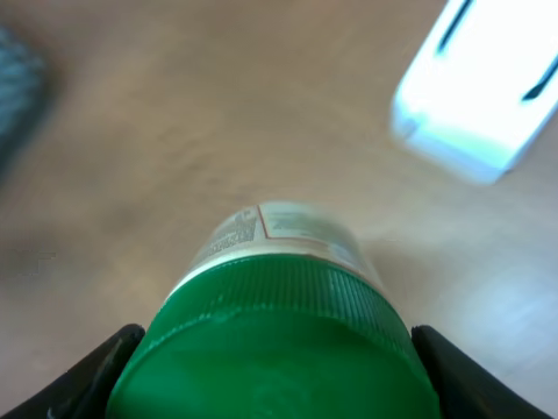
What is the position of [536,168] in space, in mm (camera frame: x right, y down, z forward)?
(189, -30, 270)

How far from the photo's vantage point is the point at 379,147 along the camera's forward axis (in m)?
0.317

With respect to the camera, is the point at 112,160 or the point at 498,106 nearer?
the point at 498,106

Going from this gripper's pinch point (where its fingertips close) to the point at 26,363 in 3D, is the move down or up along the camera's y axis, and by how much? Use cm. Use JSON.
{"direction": "down", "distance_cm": 12.3}

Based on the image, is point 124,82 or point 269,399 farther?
point 124,82

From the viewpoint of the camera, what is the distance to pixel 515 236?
0.866 ft

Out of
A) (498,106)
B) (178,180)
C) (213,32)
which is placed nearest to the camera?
(498,106)

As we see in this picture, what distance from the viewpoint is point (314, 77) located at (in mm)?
358

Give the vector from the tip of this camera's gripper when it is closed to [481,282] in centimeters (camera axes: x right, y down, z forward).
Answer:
(14.2, 1.7, 16.9)

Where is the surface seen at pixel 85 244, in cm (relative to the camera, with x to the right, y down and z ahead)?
(-20.5, 3.8, 40.2)

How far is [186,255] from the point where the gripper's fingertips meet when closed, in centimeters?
27.4

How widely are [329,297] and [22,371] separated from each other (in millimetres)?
443

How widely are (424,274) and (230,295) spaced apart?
243mm

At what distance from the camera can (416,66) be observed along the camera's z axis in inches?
10.00

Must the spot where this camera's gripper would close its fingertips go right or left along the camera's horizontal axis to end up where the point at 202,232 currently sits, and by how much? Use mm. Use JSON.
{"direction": "left", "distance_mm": 73}

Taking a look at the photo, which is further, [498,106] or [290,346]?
[498,106]

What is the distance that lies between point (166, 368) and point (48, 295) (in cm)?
41.0

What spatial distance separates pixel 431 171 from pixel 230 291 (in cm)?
26.5

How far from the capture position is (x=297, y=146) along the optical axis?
34.5 centimetres

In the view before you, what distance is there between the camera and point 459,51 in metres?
0.240

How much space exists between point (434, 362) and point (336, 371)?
0.073ft

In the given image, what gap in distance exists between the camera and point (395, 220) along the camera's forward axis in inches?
11.67

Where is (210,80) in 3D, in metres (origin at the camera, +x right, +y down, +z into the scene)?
(-0.072, -0.137, 0.402)

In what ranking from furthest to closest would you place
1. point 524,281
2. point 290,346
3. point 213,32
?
point 213,32 → point 524,281 → point 290,346

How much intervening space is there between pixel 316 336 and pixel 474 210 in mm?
257

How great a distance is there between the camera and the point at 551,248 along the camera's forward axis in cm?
25.4

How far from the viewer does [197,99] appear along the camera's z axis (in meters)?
0.402
